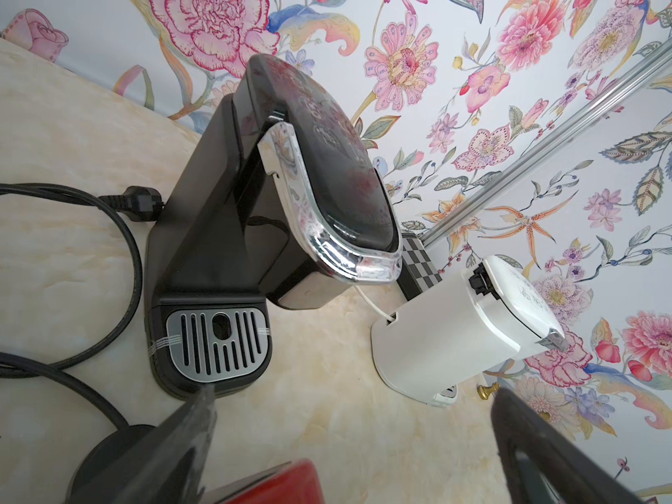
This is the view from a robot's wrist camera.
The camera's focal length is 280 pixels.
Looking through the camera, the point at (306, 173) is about 161 mm away.
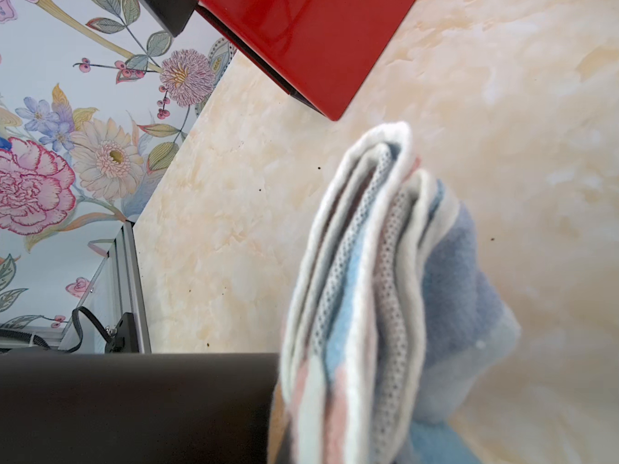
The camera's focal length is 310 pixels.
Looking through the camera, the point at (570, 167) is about 151 mm away.
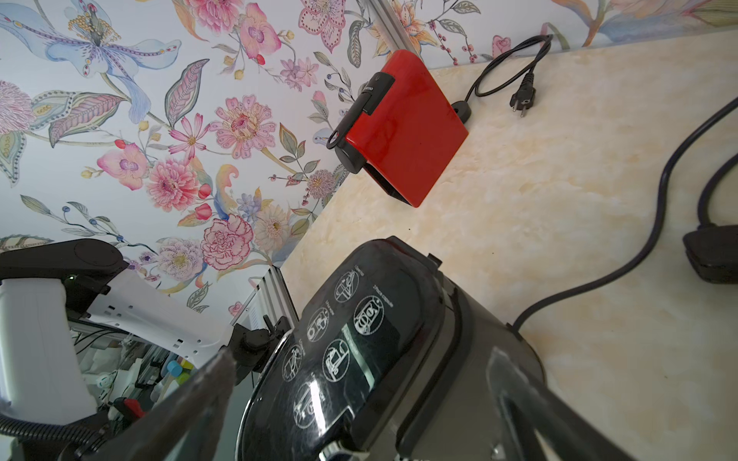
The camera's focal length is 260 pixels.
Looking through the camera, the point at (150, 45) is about 536 mm away.
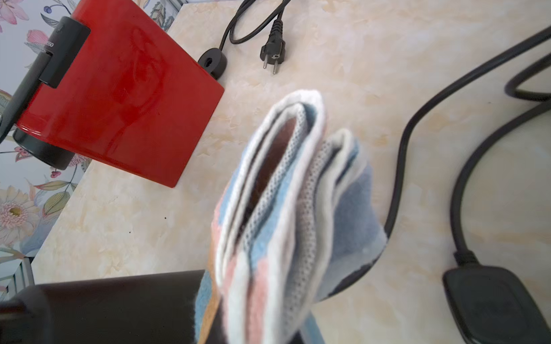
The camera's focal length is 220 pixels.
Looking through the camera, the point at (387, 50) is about 269 mm away.
